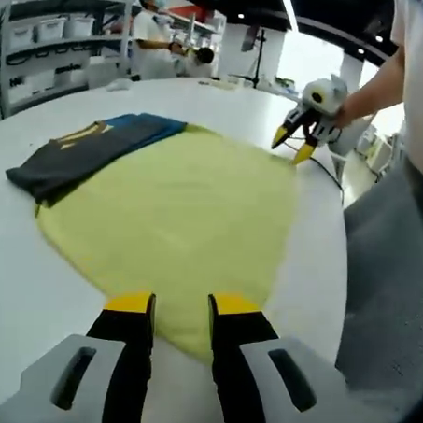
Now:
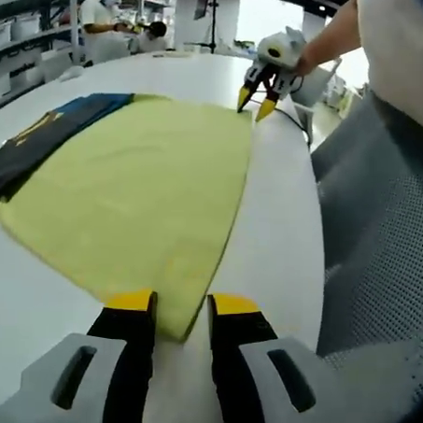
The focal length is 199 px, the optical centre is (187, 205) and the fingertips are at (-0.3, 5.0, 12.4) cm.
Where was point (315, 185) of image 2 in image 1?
[343, 242]
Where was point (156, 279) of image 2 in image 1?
[192, 309]
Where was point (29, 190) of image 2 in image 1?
[75, 200]
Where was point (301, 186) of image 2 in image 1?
[332, 242]
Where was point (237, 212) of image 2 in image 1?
[278, 261]
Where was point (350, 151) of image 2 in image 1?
[378, 213]
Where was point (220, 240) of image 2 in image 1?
[263, 286]
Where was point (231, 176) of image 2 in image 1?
[272, 223]
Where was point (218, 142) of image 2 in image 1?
[262, 188]
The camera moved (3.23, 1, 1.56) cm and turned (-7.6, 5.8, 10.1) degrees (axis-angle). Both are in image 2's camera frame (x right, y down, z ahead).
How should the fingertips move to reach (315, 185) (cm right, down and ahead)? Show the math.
Same point in image 1: (343, 242)
Lens distortion: too large to triangulate
Depth: about 21.4 cm
Right of the camera: about 16.3 cm
Down from the camera: about -2.5 cm
From the fingertips = (right, down, depth) - fingertips = (16.3, -2.5, 21.4) - (-0.3, 5.0, 12.4) = (16.6, -7.5, 9.0) cm
Would closing now pinch that exact spot? no
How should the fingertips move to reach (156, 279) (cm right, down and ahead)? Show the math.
Same point in image 1: (192, 309)
Lens distortion: too large to triangulate
Depth: about 13.2 cm
Right of the camera: about -2.2 cm
Down from the camera: about 5.2 cm
From the fingertips = (right, down, depth) - fingertips = (-2.2, 5.2, 13.2) - (-0.3, 5.0, 12.4) = (-1.9, 0.2, 0.8) cm
Would closing now pinch that exact spot? maybe
